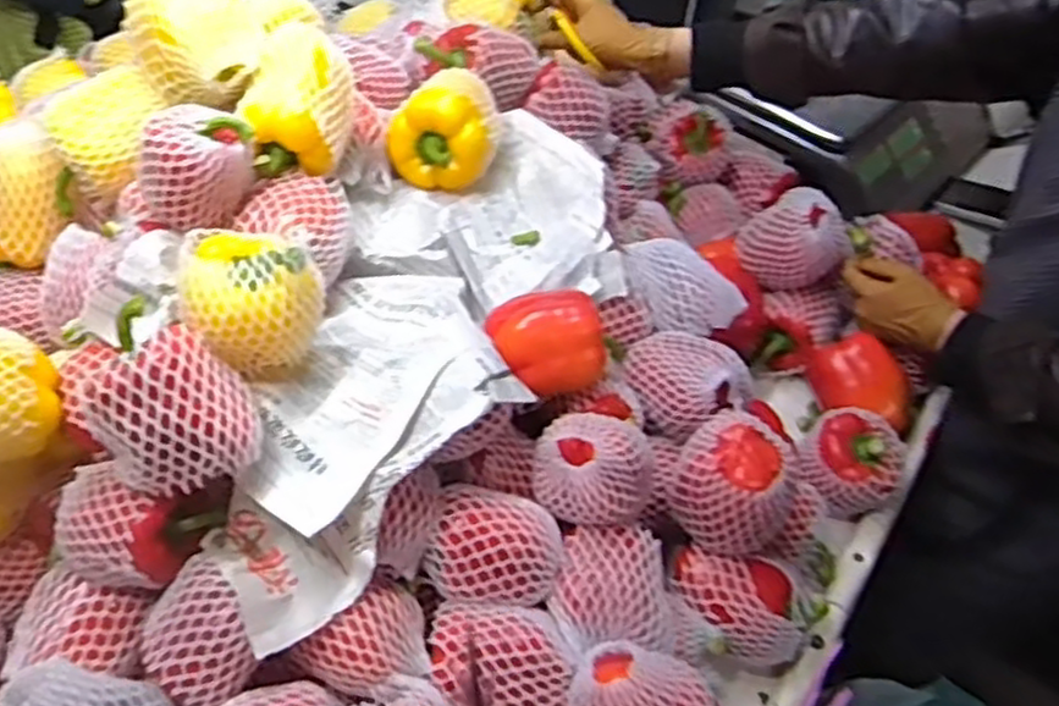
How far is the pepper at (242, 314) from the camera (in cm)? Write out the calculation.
Edge pixels: (176, 294), (326, 294)
Real span ≈ 11.0 cm
Apparent span = 326 − 176 = 150 px
Focal length ≈ 860 px
Distance from the camera = focal length × real span ÷ apparent span = 860 × 11.0 ÷ 150 = 63.1 cm
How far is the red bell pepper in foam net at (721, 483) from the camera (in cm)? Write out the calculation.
Edge pixels: (729, 410), (729, 556)
Real span ≈ 12.3 cm
Apparent span = 556 − 410 = 146 px
Distance from the camera = focal length × real span ÷ apparent span = 860 × 12.3 ÷ 146 = 72.5 cm
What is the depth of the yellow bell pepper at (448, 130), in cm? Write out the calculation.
Edge pixels: (444, 69), (443, 192)
Real span ≈ 11.7 cm
Apparent span = √((444 − 443)² + (192 − 69)²) = 123 px
Distance from the camera = focal length × real span ÷ apparent span = 860 × 11.7 ÷ 123 = 81.8 cm
